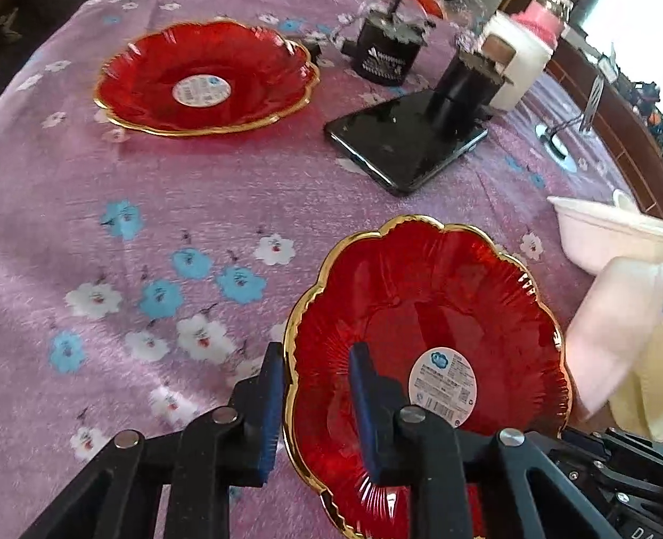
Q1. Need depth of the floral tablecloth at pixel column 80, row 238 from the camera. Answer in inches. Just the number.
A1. 5

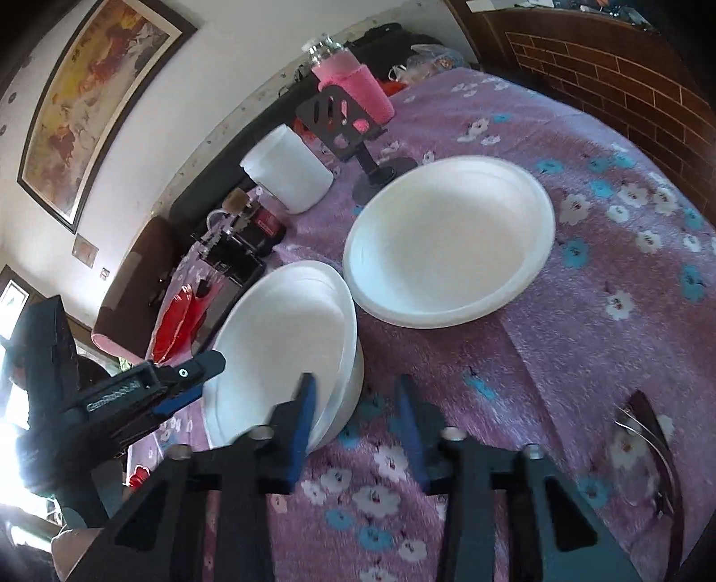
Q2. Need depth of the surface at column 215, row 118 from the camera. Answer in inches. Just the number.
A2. 46

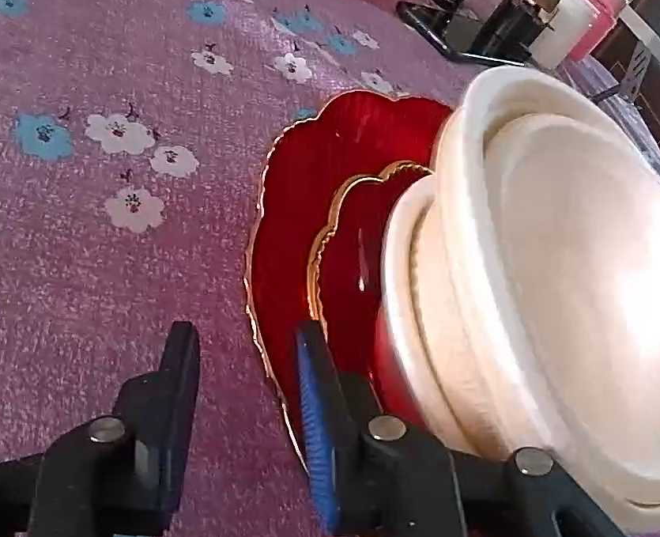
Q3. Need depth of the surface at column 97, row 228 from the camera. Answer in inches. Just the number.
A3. 6

